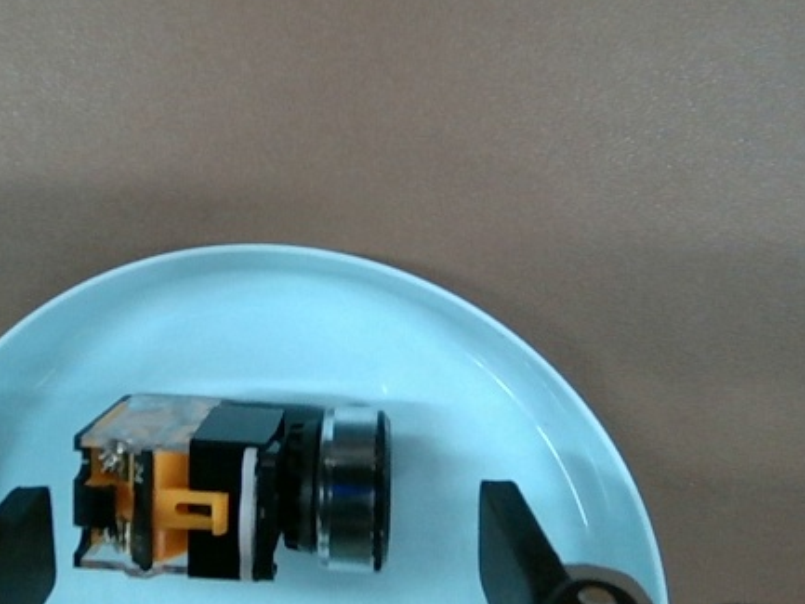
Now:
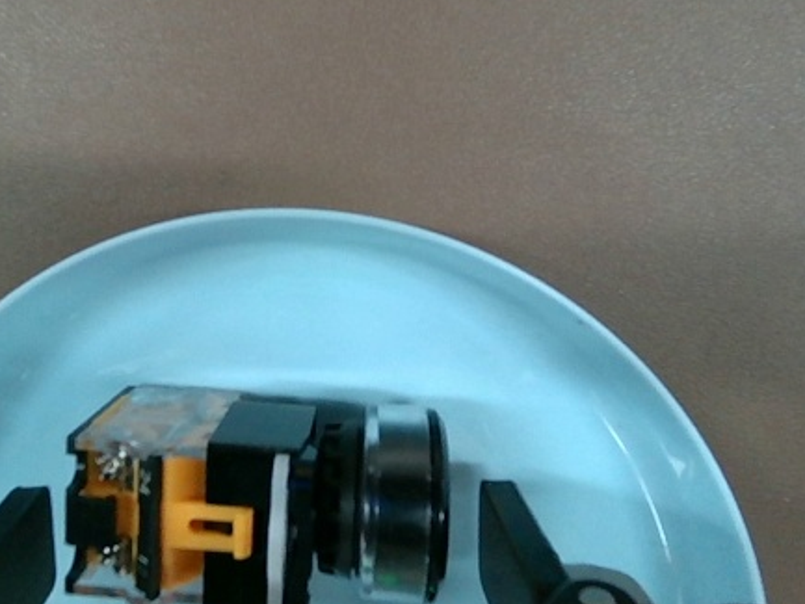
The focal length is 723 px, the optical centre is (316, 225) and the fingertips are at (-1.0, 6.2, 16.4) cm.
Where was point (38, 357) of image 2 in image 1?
[49, 372]
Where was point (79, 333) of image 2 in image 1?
[84, 351]
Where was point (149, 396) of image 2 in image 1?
[143, 403]
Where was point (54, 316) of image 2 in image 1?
[63, 337]
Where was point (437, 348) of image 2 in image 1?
[389, 359]
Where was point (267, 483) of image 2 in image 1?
[238, 472]
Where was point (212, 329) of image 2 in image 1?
[199, 346]
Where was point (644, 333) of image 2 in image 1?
[565, 344]
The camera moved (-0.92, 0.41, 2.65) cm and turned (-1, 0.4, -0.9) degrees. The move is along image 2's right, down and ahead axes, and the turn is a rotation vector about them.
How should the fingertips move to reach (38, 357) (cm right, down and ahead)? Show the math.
Match in image 1: (49, 372)
Lens distortion: small
Corrected for the turn = (49, 372) rotated by (1, -0.4, 0.9) degrees = (42, 355)
Shift in x = 42 - 38 = 4 px, too small to triangulate
Depth ≈ 15.4 cm
Right of the camera = (x - centre x) × depth / focal length = (38 - 316) × 15.4 / 723 = -5.9 cm
Down from the camera = (y - centre y) × depth / focal length = (357 - 225) × 15.4 / 723 = 2.8 cm
Offset = (right, down, depth) - fingertips = (-5.9, 2.8, 15.4) - (-1.0, 6.2, 16.4) = (-4.9, -3.4, -1.0) cm
Between the fingers? no
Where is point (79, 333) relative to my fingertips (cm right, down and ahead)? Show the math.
Match in image 1: (84, 351)
Lens distortion: small
Corrected for the turn = (84, 351) rotated by (1, -0.4, 0.9) degrees = (77, 335)
Shift in x = 77 - 79 = -2 px, too small to triangulate
Depth ≈ 15.4 cm
Right of the camera = (x - centre x) × depth / focal length = (79 - 316) × 15.4 / 723 = -5.0 cm
Down from the camera = (y - centre y) × depth / focal length = (333 - 225) × 15.4 / 723 = 2.3 cm
Offset = (right, down, depth) - fingertips = (-5.0, 2.3, 15.4) - (-1.0, 6.2, 16.4) = (-4.0, -3.9, -1.0) cm
Between the fingers? no
